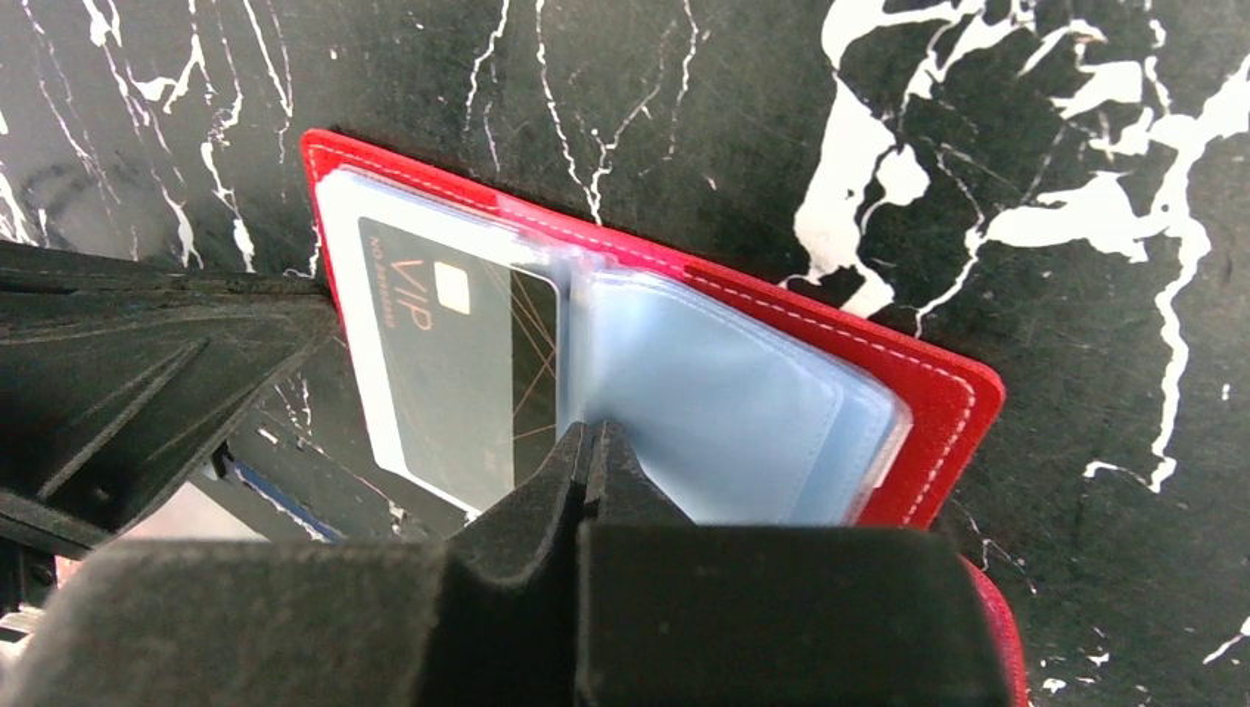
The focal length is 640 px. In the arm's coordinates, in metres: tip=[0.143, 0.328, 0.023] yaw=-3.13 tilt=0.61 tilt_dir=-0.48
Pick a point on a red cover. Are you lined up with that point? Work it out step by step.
Red cover: at (944, 383)
Going straight down, the gripper lands at: (612, 414)
Offset right in the image ≈ 0.067 m
Offset up in the image ≈ 0.035 m
Image right, in the arm's axes = (cos(yaw), sin(yaw)) = (cos(-3.13), sin(-3.13)) = (-1.000, -0.012)
Image up, in the arm's axes = (-sin(yaw), cos(yaw)) = (0.012, -1.000)
Move = offset right × image right + offset up × image up = 0.067 × (-1.000, -0.012) + 0.035 × (0.012, -1.000) = (-0.067, -0.036) m
New position = tip + move = (0.143, 0.328) + (-0.067, -0.036) = (0.076, 0.292) m
Length of the move = √((-0.067)² + (-0.036)²) = 0.076 m
Lined up (within 0.02 m)? 0.076 ≥ 0.02, so no
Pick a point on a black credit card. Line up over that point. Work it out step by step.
Black credit card: at (466, 312)
Going straight down, the gripper lands at: (612, 414)
Offset right in the image ≈ -0.029 m
Offset up in the image ≈ 0.026 m
Image right, in the arm's axes = (cos(yaw), sin(yaw)) = (cos(-3.13), sin(-3.13)) = (-1.000, -0.012)
Image up, in the arm's axes = (-sin(yaw), cos(yaw)) = (0.012, -1.000)
Move = offset right × image right + offset up × image up = -0.029 × (-1.000, -0.012) + 0.026 × (0.012, -1.000) = (0.029, -0.026) m
New position = tip + move = (0.143, 0.328) + (0.029, -0.026) = (0.172, 0.302) m
Length of the move = √(0.029² + (-0.026)²) = 0.039 m
Lined up already (within 0.02 m)? 0.039 ≥ 0.02, so no
